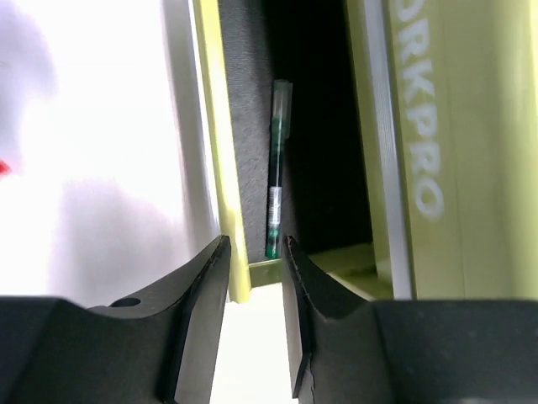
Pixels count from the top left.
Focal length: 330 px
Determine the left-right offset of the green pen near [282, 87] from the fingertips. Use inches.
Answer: right: 0.6 inches
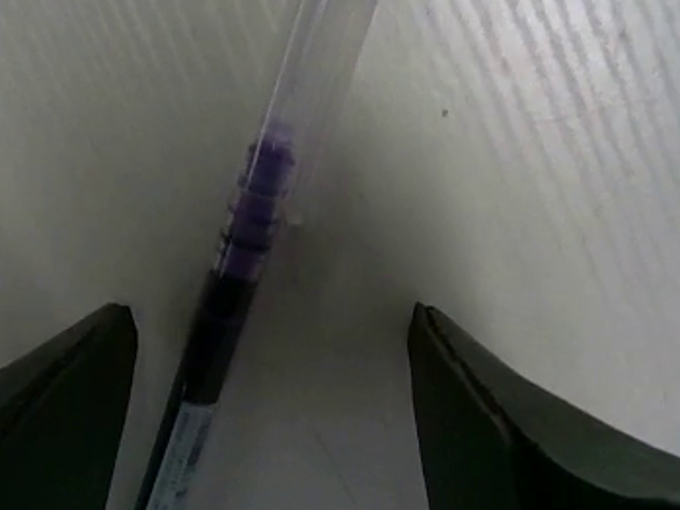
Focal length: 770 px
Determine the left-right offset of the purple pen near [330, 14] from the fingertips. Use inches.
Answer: right: 0.4 inches
